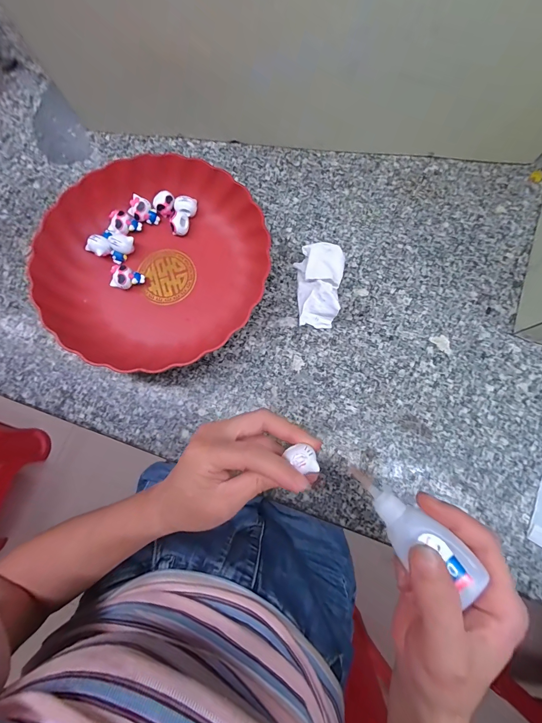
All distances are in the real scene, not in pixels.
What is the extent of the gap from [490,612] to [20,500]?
4.034ft

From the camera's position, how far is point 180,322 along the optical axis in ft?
1.147

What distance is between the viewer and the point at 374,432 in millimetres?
322

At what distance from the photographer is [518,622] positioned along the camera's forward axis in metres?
0.165

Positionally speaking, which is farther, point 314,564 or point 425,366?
point 314,564

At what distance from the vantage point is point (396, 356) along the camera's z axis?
0.340 meters

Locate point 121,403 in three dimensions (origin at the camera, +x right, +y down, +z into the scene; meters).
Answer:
(-0.163, 0.045, 0.331)

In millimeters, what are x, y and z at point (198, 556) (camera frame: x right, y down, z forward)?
(-78, 210, 327)

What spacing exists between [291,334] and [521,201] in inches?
13.24

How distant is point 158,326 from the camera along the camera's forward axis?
0.348 metres

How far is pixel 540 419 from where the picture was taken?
0.323 metres

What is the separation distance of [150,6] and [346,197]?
0.938ft

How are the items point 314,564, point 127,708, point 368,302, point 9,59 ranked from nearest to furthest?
1. point 127,708
2. point 368,302
3. point 314,564
4. point 9,59

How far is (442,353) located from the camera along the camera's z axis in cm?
33.9

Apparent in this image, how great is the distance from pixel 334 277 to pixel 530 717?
4.153ft

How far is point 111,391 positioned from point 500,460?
0.420 meters

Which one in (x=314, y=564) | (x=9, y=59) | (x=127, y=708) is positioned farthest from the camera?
(x=9, y=59)

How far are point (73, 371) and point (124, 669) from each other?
0.270m

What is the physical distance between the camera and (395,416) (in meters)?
0.325

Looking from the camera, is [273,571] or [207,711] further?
[273,571]

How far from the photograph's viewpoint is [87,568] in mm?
259

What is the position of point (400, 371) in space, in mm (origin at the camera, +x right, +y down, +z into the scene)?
(143, 12, 336)

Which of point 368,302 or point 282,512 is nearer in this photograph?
point 368,302
